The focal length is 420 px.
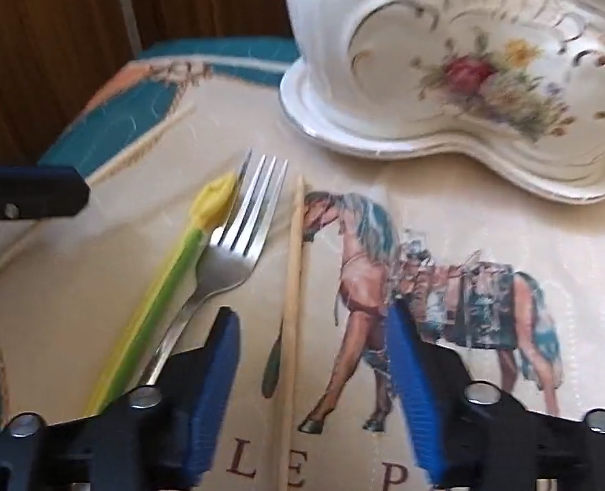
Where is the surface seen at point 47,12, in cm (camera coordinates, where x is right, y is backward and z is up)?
(-29.8, -36.4, 26.0)

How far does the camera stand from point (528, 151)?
16.1cm

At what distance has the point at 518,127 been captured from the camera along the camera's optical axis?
6.03 inches

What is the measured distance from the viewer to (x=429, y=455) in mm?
71

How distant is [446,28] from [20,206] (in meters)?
0.168

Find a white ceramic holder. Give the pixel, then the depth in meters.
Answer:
[416,1], 0.120 meters

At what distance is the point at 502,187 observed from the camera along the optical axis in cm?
18.9

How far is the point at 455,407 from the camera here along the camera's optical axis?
7.6cm

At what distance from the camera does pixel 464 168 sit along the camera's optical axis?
0.196 meters

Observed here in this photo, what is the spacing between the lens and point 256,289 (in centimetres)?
16.4

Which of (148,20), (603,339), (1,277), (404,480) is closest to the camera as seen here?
(404,480)

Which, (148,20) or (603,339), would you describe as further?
(148,20)

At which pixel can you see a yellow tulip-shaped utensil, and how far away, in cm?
(211, 199), 18.1 cm

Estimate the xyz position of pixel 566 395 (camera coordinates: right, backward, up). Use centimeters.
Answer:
(9.8, -12.9, -5.9)

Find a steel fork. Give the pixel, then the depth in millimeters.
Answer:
(245, 233), 178 millimeters

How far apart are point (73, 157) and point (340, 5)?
165 millimetres

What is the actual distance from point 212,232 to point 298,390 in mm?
77

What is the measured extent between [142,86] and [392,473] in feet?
0.822

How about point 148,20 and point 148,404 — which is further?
point 148,20

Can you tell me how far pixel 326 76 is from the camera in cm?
16.6
